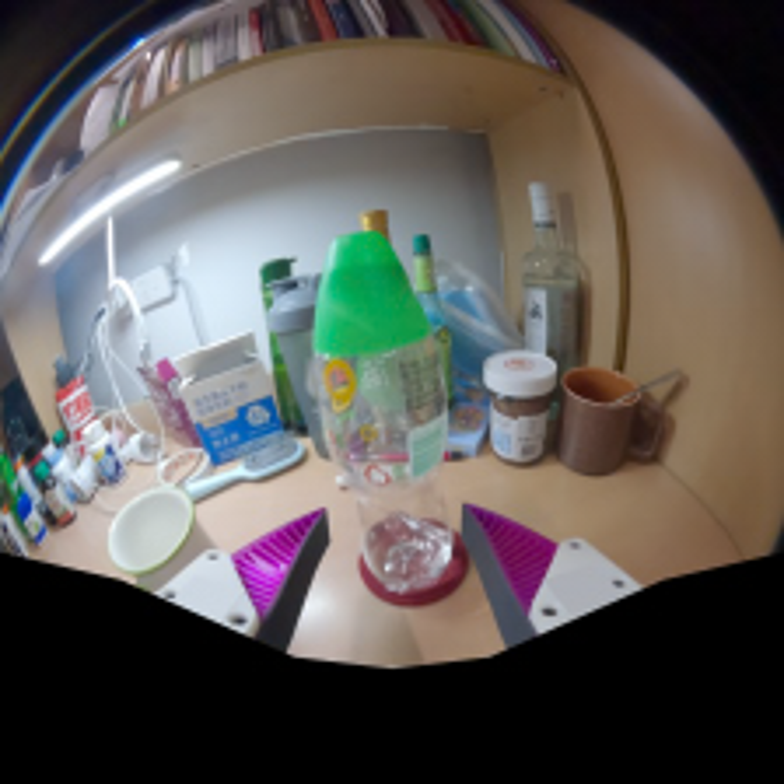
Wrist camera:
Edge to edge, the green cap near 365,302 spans 41 mm.
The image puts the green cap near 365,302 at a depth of 121 mm.
